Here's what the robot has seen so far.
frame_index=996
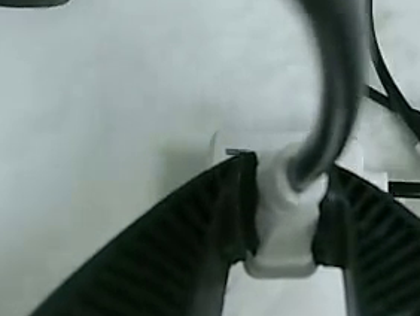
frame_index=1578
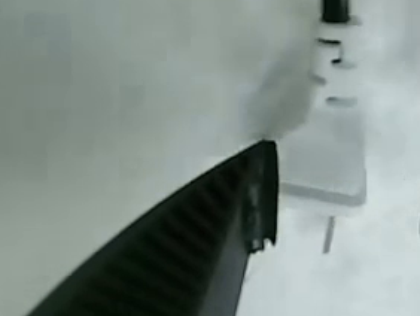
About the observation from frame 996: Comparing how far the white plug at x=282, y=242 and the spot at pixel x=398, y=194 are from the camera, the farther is the spot at pixel x=398, y=194.
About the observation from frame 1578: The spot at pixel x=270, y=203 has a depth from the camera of 12.9 centimeters.
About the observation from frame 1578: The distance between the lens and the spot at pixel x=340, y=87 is 13.2 centimeters.
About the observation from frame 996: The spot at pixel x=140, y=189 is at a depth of 22.4 centimeters.
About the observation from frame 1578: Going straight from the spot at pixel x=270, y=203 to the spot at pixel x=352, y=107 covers 2.6 centimeters.
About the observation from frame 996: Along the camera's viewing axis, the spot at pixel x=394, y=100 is 23.0 centimeters out.
